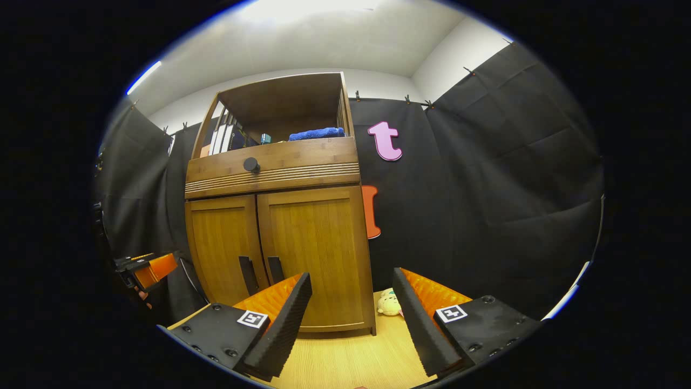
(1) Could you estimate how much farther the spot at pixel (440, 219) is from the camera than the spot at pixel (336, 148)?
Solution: Roughly 56.9cm
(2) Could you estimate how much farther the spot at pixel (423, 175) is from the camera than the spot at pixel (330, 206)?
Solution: Roughly 64.2cm
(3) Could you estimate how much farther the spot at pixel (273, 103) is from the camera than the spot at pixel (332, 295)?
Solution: Roughly 29.0cm
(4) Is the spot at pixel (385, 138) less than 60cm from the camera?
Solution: No
